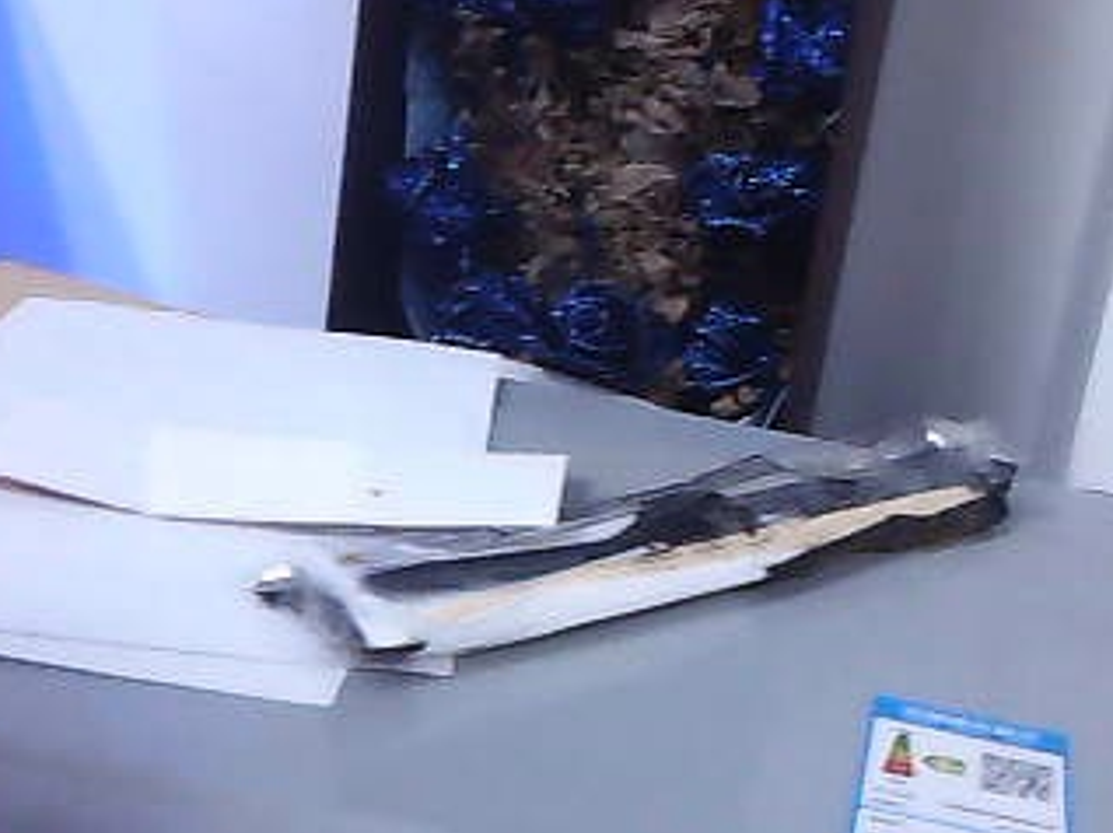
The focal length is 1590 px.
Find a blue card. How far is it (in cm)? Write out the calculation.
Location: (967, 792)
Edge pixels: (857, 776), (1070, 821)
Span in pixels = sqrt((1070 - 857)**2 + (821 - 776)**2) = 218 px
Actual span ~ 4.5 cm
Distance = focal length * actual span / span in pixels = 1590 * 4.5 / 218 = 32.8 cm
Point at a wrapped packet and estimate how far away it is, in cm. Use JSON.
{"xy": [638, 537], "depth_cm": 39.9}
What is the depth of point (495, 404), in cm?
48.7
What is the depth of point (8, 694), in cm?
31.1
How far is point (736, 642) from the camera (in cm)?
37.5
